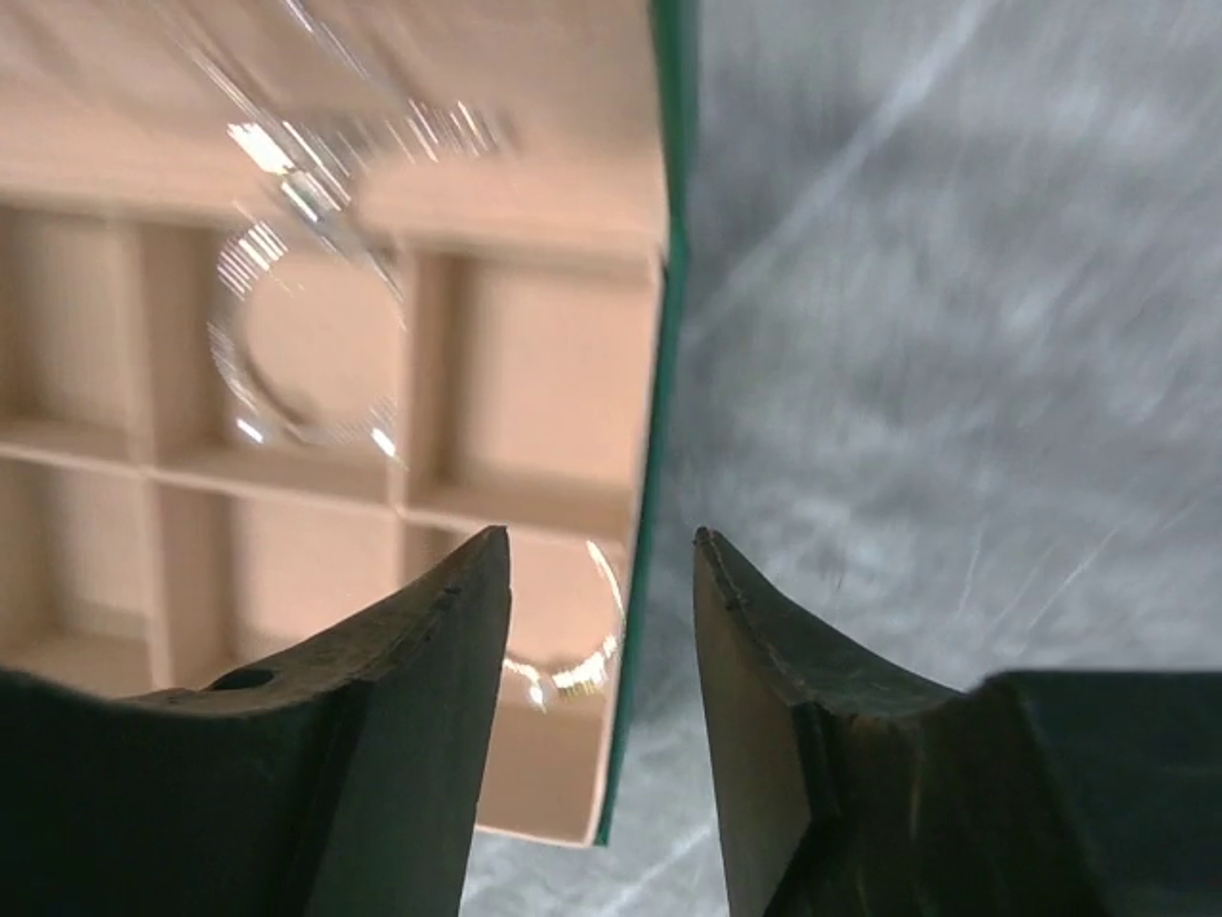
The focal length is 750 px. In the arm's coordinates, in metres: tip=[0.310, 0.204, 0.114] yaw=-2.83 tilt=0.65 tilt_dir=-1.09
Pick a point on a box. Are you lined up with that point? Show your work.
Box: at (180, 549)
Where the gripper would land if it went straight down: (648, 447)
Error right in the picture ~ -0.156 m
Error up in the picture ~ -0.037 m
Picture right, in the arm's axes = (cos(yaw), sin(yaw)) = (cos(-2.83), sin(-2.83)) = (-0.952, -0.307)
Picture up, in the arm's axes = (-sin(yaw), cos(yaw)) = (0.307, -0.952)
Move = error right * picture right + error up * picture up = -0.156 * (-0.952, -0.307) + (-0.037) * (0.307, -0.952) = (0.137, 0.083) m
Goal = tip + move = (0.310, 0.204) + (0.137, 0.083) = (0.447, 0.287) m
Distance to move = sqrt(0.137**2 + 0.083**2) = 0.160 m
Lined up (within 0.02 m)? 0.160 >= 0.02, so no
